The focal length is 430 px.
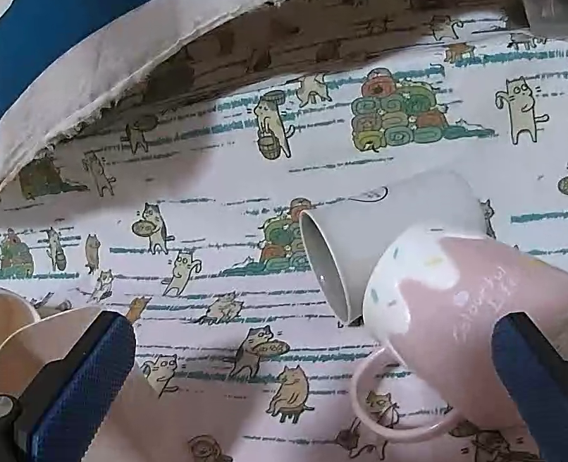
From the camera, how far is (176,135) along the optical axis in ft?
1.222

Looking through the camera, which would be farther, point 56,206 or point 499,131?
point 56,206

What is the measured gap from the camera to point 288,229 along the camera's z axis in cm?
38.2

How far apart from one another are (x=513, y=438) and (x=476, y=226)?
14.3 cm

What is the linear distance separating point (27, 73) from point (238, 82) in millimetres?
188

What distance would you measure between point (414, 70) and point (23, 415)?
31.2 cm

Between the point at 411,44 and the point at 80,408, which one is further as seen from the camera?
the point at 411,44

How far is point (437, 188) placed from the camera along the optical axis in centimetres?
27.4

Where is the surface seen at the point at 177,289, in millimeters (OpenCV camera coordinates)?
(-100, 56, 395)

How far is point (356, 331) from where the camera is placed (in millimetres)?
285

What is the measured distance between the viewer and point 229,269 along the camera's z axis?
1.307ft

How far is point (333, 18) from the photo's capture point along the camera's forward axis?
426 millimetres

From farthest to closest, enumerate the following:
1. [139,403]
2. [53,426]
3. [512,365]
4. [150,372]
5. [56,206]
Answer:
[56,206] > [150,372] > [139,403] > [512,365] > [53,426]

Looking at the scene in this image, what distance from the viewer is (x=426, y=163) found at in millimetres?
325

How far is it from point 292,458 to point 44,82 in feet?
0.960

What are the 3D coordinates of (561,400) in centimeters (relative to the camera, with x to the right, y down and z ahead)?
(5.4, 3.5, 6.8)

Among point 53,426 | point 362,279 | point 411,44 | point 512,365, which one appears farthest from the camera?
point 411,44

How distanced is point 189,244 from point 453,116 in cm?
26.7

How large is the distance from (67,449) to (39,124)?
28.8 cm

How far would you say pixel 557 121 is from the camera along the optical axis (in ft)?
0.903

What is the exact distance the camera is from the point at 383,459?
0.192 meters

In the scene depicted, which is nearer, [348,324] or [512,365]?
[512,365]

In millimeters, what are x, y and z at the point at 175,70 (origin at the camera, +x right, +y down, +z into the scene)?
(-130, -184, 471)
